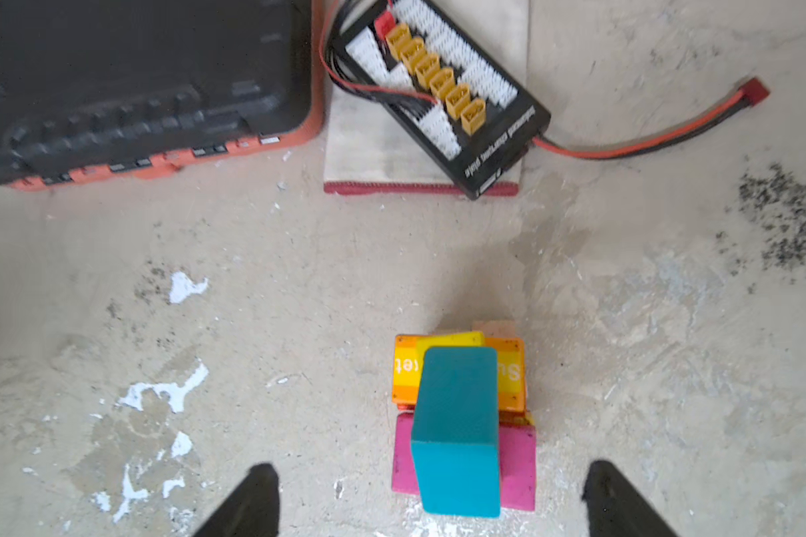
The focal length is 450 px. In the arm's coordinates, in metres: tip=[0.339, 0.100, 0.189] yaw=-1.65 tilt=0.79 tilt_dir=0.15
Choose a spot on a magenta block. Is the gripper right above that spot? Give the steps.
Magenta block: at (517, 470)
Spot straight below the gripper: (466, 448)
Error right in the image ≈ 0.016 m
Error up in the image ≈ -0.012 m
Image right, in the arm's axes = (cos(yaw), sin(yaw)) = (cos(-1.65), sin(-1.65)) = (-0.079, -0.997)
Image up, in the arm's axes = (-sin(yaw), cos(yaw)) = (0.997, -0.079)
Move = error right × image right + error up × image up = 0.016 × (-0.079, -0.997) + (-0.012) × (0.997, -0.079) = (-0.013, -0.015) m
New position = tip + move = (0.339, 0.100) + (-0.013, -0.015) = (0.326, 0.085) m
Length of the move = √((-0.013)² + (-0.015)²) = 0.01985 m
Lined up (within 0.02 m)? 0.01985 < 0.02, so yes
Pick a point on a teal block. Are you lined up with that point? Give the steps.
Teal block: at (457, 425)
Spot straight below the gripper: (466, 448)
Error right in the image ≈ -0.004 m
Error up in the image ≈ 0.007 m
Image right, in the arm's axes = (cos(yaw), sin(yaw)) = (cos(-1.65), sin(-1.65)) = (-0.079, -0.997)
Image up, in the arm's axes = (-sin(yaw), cos(yaw)) = (0.997, -0.079)
Move = error right × image right + error up × image up = -0.004 × (-0.079, -0.997) + 0.007 × (0.997, -0.079) = (0.007, 0.003) m
New position = tip + move = (0.339, 0.100) + (0.007, 0.003) = (0.346, 0.103) m
Length of the move = √(0.007² + 0.003²) = 0.008 m
Lined up (within 0.02 m)? 0.008 < 0.02, so yes
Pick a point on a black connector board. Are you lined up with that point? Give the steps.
Black connector board: at (440, 86)
Spot straight below the gripper: (466, 448)
Error right in the image ≈ -0.020 m
Error up in the image ≈ 0.185 m
Image right, in the arm's axes = (cos(yaw), sin(yaw)) = (cos(-1.65), sin(-1.65)) = (-0.079, -0.997)
Image up, in the arm's axes = (-sin(yaw), cos(yaw)) = (0.997, -0.079)
Move = error right × image right + error up × image up = -0.020 × (-0.079, -0.997) + 0.185 × (0.997, -0.079) = (0.186, 0.005) m
New position = tip + move = (0.339, 0.100) + (0.186, 0.005) = (0.525, 0.105) m
Length of the move = √(0.186² + 0.005²) = 0.186 m
Lined up (within 0.02 m)? 0.186 ≥ 0.02, so no
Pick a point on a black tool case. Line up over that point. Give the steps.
Black tool case: at (137, 44)
Spot straight below the gripper: (466, 448)
Error right in the image ≈ -0.223 m
Error up in the image ≈ 0.226 m
Image right, in the arm's axes = (cos(yaw), sin(yaw)) = (cos(-1.65), sin(-1.65)) = (-0.079, -0.997)
Image up, in the arm's axes = (-sin(yaw), cos(yaw)) = (0.997, -0.079)
Move = error right × image right + error up × image up = -0.223 × (-0.079, -0.997) + 0.226 × (0.997, -0.079) = (0.243, 0.204) m
New position = tip + move = (0.339, 0.100) + (0.243, 0.204) = (0.582, 0.304) m
Length of the move = √(0.243² + 0.204²) = 0.317 m
Lined up to begin with (within 0.02 m)? 0.317 ≥ 0.02, so no
